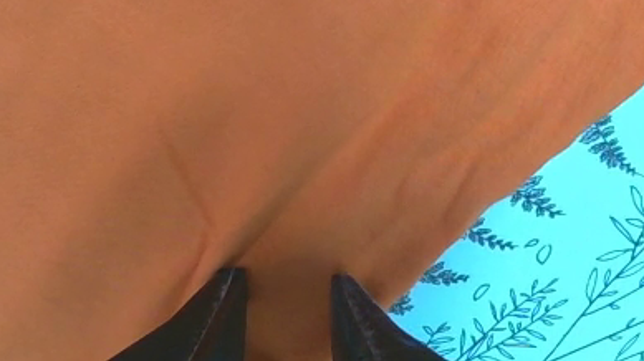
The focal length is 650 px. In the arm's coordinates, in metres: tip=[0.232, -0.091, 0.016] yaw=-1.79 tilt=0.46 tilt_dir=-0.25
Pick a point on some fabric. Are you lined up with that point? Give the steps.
Fabric: at (111, 52)
Going straight down, the gripper lands at: (285, 286)
Offset right in the image ≈ -0.034 m
Offset up in the image ≈ 0.054 m
Image right, in the arm's axes = (cos(yaw), sin(yaw)) = (cos(-1.79), sin(-1.79)) = (-0.217, -0.976)
Image up, in the arm's axes = (-sin(yaw), cos(yaw)) = (0.976, -0.217)
Move = offset right × image right + offset up × image up = -0.034 × (-0.217, -0.976) + 0.054 × (0.976, -0.217) = (0.060, 0.021) m
New position = tip + move = (0.232, -0.091) + (0.060, 0.021) = (0.292, -0.070) m
Length of the move = √(0.060² + 0.021²) = 0.064 m
Lined up (within 0.02 m)? 0.064 ≥ 0.02, so no
